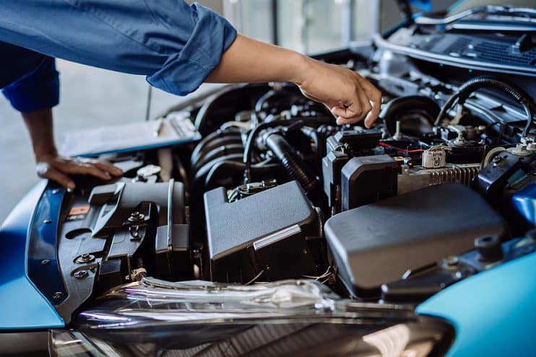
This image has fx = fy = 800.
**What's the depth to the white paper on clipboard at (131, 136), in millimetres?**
1775 mm

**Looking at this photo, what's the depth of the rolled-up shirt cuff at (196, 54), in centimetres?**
108.0 cm

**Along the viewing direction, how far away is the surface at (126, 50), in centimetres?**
107.3 cm

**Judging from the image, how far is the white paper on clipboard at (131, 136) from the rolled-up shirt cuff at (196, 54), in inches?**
28.7 in

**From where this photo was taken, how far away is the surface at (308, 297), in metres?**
1.002 m

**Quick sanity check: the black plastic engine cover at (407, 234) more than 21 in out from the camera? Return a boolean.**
true

